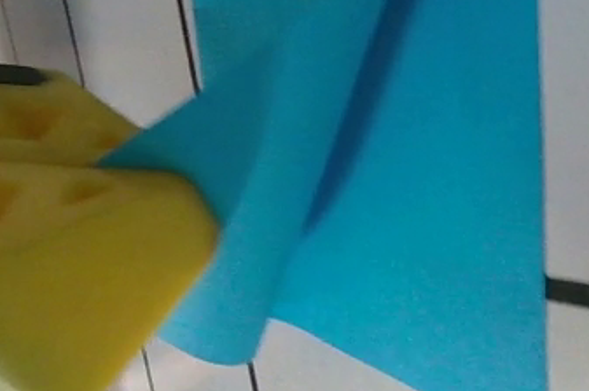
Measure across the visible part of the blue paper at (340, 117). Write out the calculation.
Real size: about 5.4 cm
Edge pixels: (160, 122), (539, 113)
Size in pixels = sqrt((539 - 160)^2 + (122 - 113)^2) = 379 px
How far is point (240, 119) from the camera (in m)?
0.102
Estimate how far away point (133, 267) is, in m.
0.098
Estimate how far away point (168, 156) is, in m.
0.101
